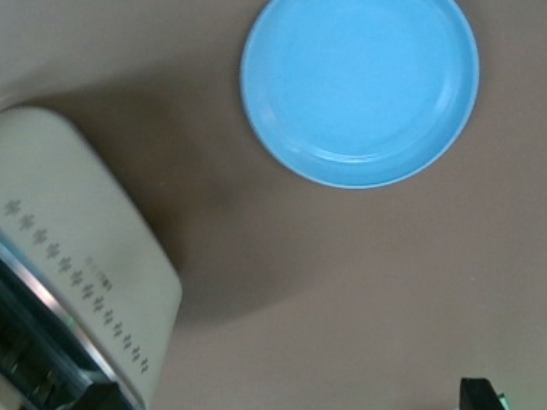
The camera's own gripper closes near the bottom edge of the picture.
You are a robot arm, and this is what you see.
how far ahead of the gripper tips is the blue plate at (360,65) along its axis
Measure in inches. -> 13.3 inches.
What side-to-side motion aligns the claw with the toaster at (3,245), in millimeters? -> Left by 196 millimeters.
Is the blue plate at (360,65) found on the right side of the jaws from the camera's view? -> Yes.
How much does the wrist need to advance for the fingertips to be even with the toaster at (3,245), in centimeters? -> 19.4 centimeters.
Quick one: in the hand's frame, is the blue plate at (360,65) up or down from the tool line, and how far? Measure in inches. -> Up by 5.0 inches.
